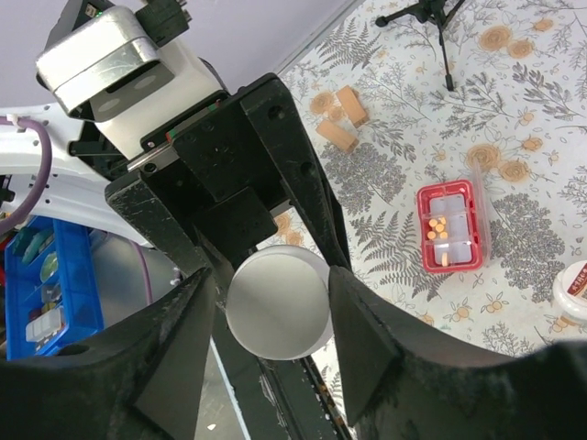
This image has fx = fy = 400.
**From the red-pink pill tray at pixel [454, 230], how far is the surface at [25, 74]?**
69.8 centimeters

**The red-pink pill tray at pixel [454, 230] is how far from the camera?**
50.1 centimeters

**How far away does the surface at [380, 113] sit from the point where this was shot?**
61.8 centimeters

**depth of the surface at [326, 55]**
71.3 centimeters

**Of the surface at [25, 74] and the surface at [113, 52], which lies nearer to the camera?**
the surface at [113, 52]

